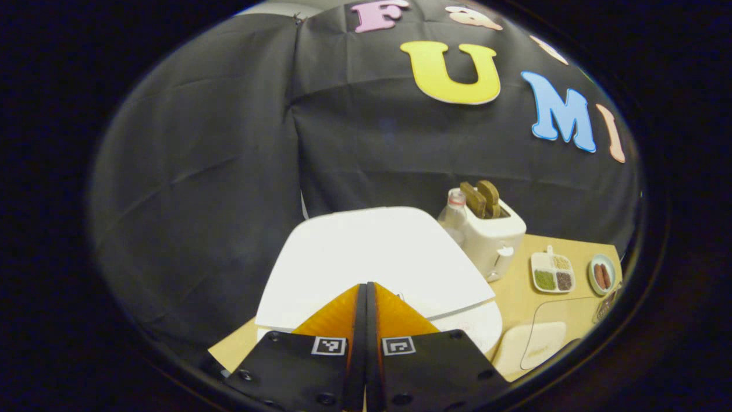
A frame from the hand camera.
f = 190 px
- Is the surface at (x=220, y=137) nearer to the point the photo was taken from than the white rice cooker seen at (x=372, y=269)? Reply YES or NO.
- NO
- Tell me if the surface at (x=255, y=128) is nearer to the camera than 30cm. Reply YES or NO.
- NO
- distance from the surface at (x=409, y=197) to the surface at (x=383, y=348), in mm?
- 727mm or so.
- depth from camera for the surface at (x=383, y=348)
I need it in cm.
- About 6.1cm from the camera.
